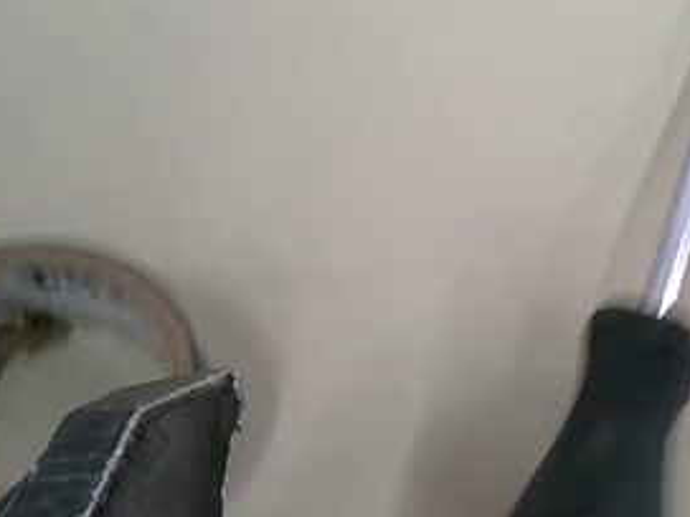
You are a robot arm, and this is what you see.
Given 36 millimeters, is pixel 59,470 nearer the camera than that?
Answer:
nope
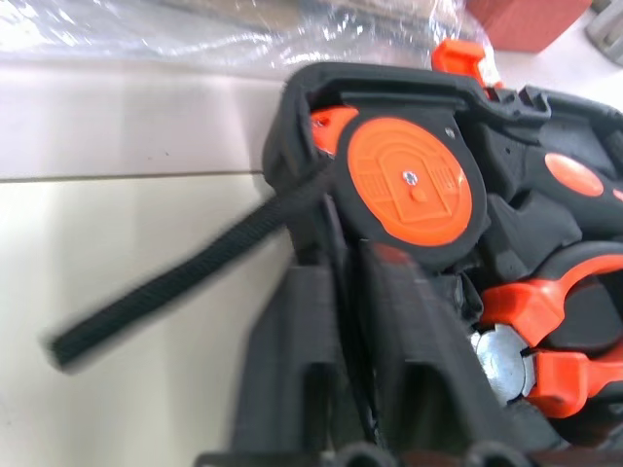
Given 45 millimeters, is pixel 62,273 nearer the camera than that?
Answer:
nope
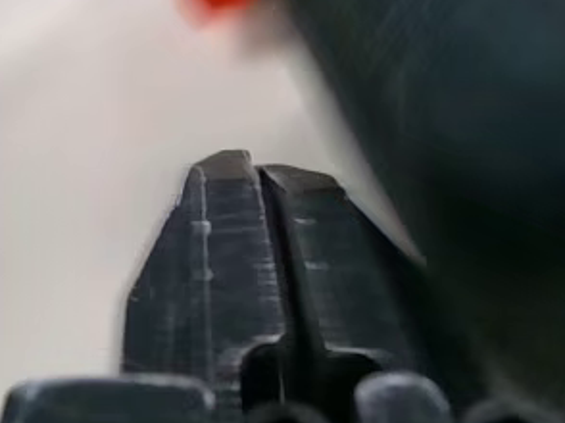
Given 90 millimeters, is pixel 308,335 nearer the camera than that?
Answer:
yep
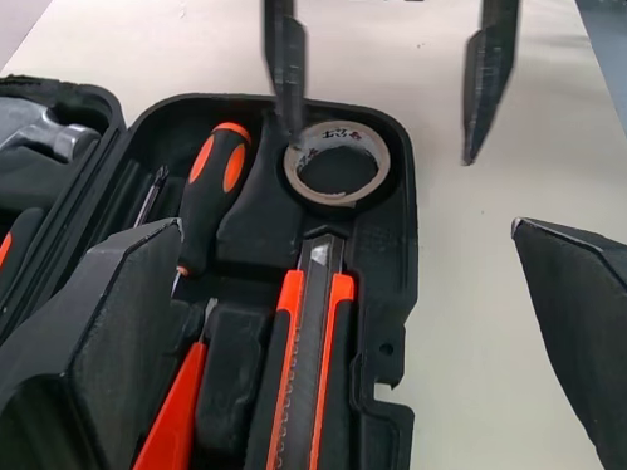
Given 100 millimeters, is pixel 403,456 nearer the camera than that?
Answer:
nope
